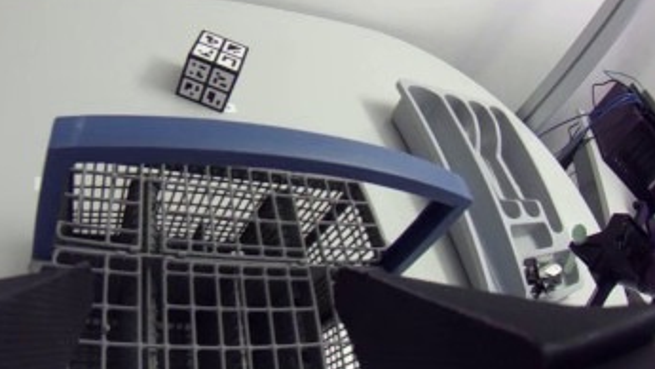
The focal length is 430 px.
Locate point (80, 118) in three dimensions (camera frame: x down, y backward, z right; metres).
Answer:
(-0.024, -0.137, -0.089)

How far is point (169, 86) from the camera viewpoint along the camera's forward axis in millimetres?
465

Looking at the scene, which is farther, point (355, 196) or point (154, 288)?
point (355, 196)

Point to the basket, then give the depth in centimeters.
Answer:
(196, 267), 22.3 centimeters

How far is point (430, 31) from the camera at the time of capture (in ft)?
3.083

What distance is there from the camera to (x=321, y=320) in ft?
0.837

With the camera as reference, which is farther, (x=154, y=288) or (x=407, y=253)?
(x=407, y=253)

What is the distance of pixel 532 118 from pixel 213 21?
0.770 meters

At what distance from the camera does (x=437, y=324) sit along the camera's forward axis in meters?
0.072

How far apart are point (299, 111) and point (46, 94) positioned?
310mm

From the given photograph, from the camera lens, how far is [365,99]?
647mm

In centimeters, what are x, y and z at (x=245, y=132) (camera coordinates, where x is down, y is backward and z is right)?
(-2.0, -16.0, -3.1)

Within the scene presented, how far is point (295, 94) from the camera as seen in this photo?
57.0 cm

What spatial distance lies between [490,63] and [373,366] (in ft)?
3.908

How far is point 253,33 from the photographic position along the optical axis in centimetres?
62.2

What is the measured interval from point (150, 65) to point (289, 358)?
394 mm

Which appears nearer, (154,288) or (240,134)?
(240,134)

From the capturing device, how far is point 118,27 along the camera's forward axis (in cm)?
48.9
